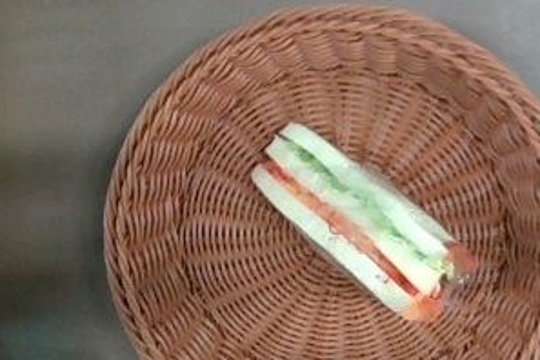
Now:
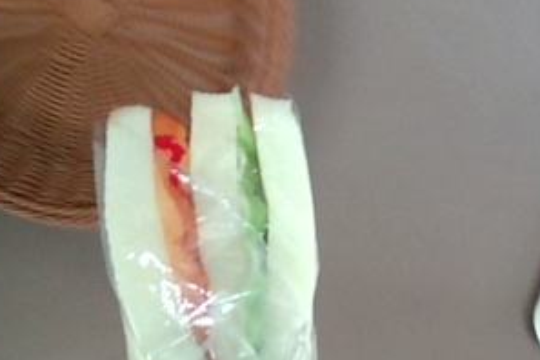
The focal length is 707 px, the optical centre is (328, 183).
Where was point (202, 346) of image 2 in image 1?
out of view
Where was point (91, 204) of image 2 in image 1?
out of view
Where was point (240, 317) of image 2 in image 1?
out of view
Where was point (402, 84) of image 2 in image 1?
out of view
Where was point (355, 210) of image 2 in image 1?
out of view
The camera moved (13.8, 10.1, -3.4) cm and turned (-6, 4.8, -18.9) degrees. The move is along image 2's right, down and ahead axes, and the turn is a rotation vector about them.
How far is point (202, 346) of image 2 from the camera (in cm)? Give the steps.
In image 1: out of view, so can't triangulate
Depth by eye ≈ 13.4 cm
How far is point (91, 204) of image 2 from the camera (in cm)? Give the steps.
In image 1: out of view, so can't triangulate
Depth by eye ≈ 51.0 cm
